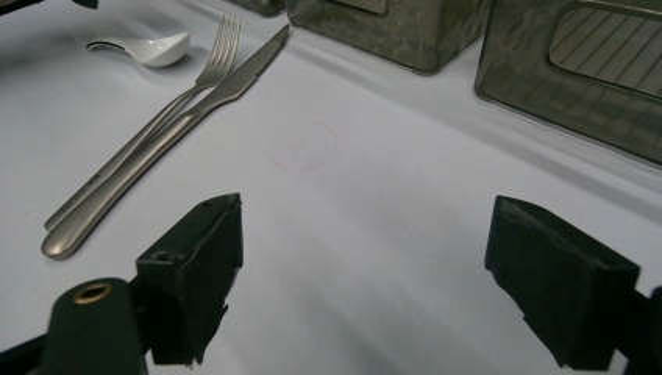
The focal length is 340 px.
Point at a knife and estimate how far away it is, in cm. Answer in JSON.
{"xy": [63, 241], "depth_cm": 17.2}
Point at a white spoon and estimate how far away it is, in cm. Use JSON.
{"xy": [155, 52], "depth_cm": 27.0}
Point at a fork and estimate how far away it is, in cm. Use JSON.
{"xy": [214, 74], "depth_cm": 25.3}
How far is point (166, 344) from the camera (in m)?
0.06
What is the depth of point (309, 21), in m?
0.27
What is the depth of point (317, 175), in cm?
18.0
